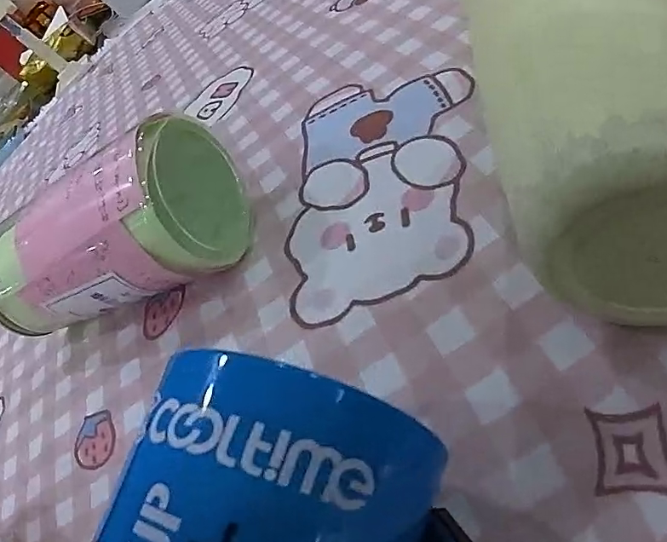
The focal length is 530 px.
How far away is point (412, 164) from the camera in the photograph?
19.6cm

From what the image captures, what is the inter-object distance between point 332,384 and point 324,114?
0.615 feet

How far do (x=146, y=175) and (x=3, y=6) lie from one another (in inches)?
26.83

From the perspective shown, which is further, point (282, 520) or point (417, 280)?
point (417, 280)

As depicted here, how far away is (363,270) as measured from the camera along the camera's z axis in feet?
0.584

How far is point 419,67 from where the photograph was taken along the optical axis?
0.761 ft

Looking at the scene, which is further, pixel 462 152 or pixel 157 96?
pixel 157 96

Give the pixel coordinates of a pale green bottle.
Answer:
[623,93]

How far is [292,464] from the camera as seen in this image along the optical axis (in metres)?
0.079

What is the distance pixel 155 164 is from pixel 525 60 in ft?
0.422

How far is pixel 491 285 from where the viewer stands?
0.490 feet

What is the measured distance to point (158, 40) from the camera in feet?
1.744

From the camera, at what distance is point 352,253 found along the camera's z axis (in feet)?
0.607

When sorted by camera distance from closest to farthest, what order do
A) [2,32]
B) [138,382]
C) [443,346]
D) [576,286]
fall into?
[576,286] → [443,346] → [138,382] → [2,32]

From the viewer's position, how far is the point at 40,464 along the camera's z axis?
8.17 inches

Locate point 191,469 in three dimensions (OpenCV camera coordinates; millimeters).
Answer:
(-22, 32, 78)

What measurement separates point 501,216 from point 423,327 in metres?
0.045

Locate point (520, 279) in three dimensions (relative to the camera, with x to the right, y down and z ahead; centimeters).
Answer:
(5.4, 0.0, 14.6)
